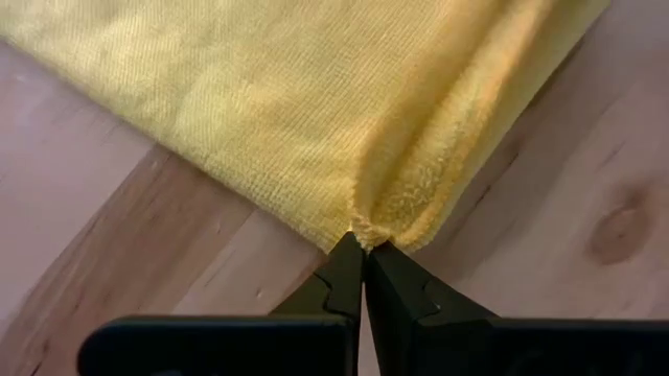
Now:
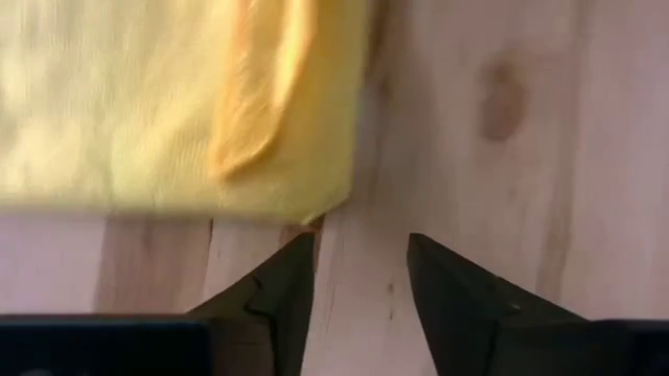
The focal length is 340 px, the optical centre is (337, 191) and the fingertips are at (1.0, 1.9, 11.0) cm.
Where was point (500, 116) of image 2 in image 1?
[611, 239]
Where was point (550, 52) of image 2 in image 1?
out of view
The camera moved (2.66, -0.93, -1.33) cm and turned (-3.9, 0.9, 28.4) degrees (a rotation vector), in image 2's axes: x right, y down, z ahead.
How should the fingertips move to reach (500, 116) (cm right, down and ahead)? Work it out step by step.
Same point in image 1: (611, 239)
Lens distortion: small
Without the rotation = (611, 239) rotated by (3.9, -0.9, -28.4) degrees = (588, 83)
Disparity in x = 588 − 500 = 88 px
Pixels from centre = 588 − 337 = 251 px
Depth = (focal length × move right − pixels from centre × move ahead) ÷ disparity = (340 × 2.66 − 251 × (-1.33)) ÷ 88 = (904.4 − (-333.83)) ÷ 88 = 1238.23 ÷ 88 = 14.1 cm
Right of the camera = (x − centre x) × depth ÷ focal length = (500 − 337) × 14.1 ÷ 340 = 6.8 cm
Down from the camera = (y − centre y) × depth ÷ focal length = (116 − 191) × 14.1 ÷ 340 = -3.1 cm
Offset = (right, down, depth) − fingertips = (6.8, -3.1, 14.1) − (1.0, 1.9, 11.0) = (5.8, -5.0, 3.1) cm
Between the fingers? no
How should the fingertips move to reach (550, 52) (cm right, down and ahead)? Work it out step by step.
Same point in image 1: out of view, so can't triangulate
Estimated depth ≈ 13.5 cm
Right of the camera ≈ 8.6 cm
Down from the camera ≈ -5.6 cm
Offset = (right, down, depth) − fingertips = (8.6, -5.6, 13.5) − (1.0, 1.9, 11.0) = (7.6, -7.5, 2.5) cm
Between the fingers? no
